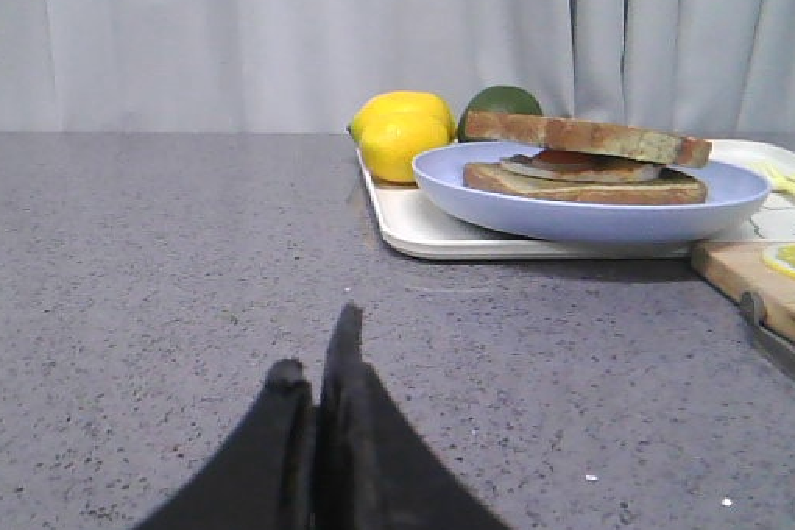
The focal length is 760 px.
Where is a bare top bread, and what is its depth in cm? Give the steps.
Location: (566, 134)
Opposite edges: (464, 121), (708, 153)
Size in the image = √((708 − 464)² + (153 − 121)²) = 246 px
Physical size ≈ 16.1 cm
Distance from the camera = focal length × physical size ÷ size in the image = 760 × 16.1 ÷ 246 = 49.7 cm
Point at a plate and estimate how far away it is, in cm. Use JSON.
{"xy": [586, 220], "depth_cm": 42.3}
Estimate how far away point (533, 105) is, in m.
0.64
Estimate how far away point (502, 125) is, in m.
0.51
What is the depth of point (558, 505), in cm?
25.7
